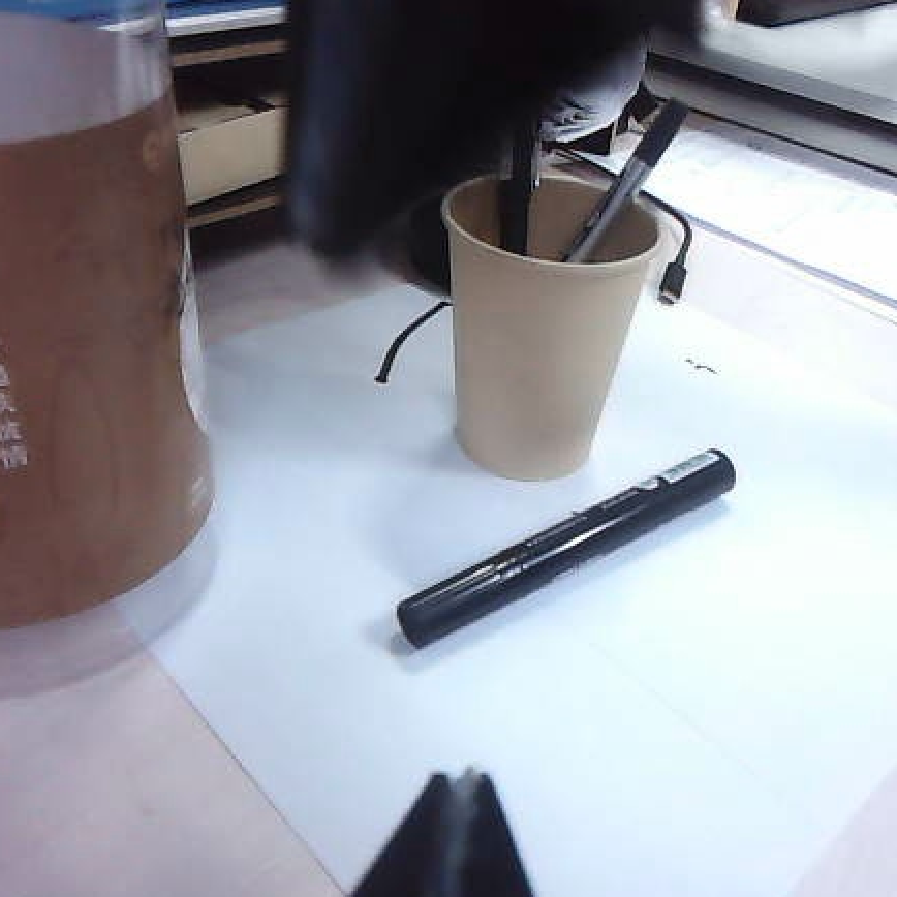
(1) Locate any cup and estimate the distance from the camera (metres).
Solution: (540, 344), 0.300 m
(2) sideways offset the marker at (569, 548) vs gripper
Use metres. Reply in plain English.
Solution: About 0.011 m right, I think.
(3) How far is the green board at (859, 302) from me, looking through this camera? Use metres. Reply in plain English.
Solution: There isn't a green board in this view.
